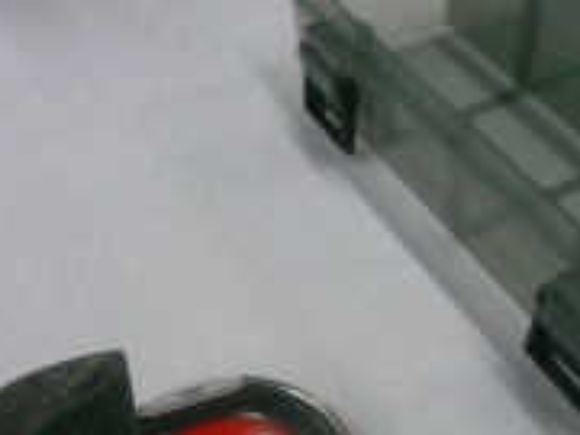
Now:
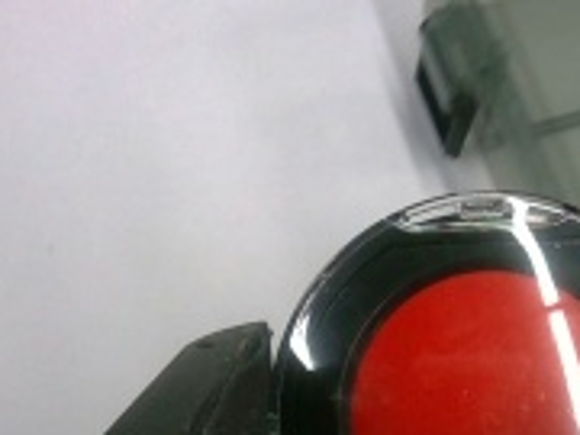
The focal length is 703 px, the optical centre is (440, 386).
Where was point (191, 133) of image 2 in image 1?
[110, 180]
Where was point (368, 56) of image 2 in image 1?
[261, 108]
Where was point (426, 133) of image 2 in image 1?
[324, 146]
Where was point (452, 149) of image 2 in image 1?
[347, 142]
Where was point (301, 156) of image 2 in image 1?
[213, 179]
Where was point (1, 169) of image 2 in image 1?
out of view
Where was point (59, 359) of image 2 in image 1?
out of view
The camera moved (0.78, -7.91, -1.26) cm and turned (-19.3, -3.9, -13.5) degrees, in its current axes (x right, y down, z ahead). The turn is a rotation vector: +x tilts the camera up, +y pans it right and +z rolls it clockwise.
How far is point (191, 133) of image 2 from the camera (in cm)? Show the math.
Same point in image 1: (110, 180)
Lens distortion: small
Corrected for the turn = (110, 180) rotated by (19.3, 3.9, 13.5) degrees = (205, -189)
Disparity in y = -189 - 133 = -322 px
Pixels from centre = -189 - 386 = -575 px
Depth = (focal length · move down - pixels from centre · move ahead) / disparity = (703 · (-7.91) - (-575) · (-1.26)) / (-322) = (-5560.73 - 724.5) / (-322) = -6285.23 / (-322) = 19.5 cm
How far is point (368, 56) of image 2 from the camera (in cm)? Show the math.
Same point in image 1: (261, 108)
Lens distortion: small
Corrected for the turn = (261, 108) rotated by (19.3, 3.9, 13.5) degrees = (392, -254)
Disparity in y = -254 - 56 = -310 px
Pixels from centre = -254 - 386 = -640 px
Depth = (focal length · move down - pixels from centre · move ahead) / disparity = (703 · (-7.91) - (-640) · (-1.26)) / (-310) = (-5560.73 - 806.4) / (-310) = -6367.13 / (-310) = 20.5 cm
